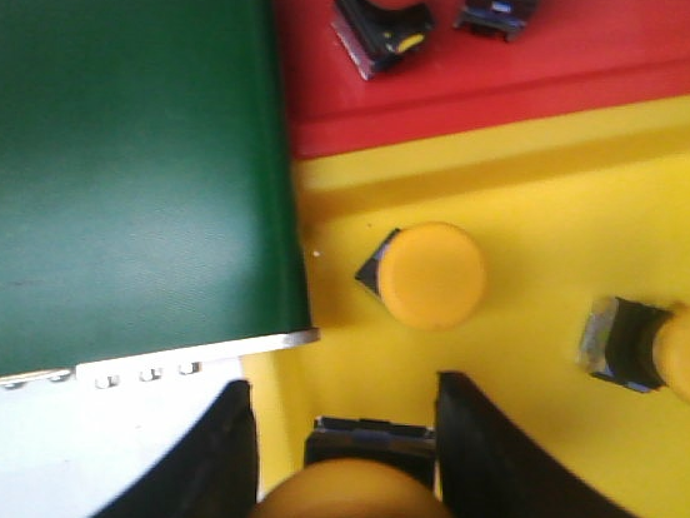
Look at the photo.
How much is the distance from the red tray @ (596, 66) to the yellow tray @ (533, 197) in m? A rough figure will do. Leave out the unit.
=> 0.07
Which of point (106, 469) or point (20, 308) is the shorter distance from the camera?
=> point (20, 308)
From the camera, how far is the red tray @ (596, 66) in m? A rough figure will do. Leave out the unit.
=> 0.29
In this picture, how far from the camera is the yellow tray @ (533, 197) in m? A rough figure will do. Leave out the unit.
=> 0.29
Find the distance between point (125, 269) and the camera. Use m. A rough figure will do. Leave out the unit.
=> 0.21
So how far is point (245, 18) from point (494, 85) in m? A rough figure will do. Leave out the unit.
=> 0.13
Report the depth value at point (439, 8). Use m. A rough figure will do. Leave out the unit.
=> 0.29
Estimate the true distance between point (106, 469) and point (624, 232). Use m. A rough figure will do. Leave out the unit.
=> 0.26
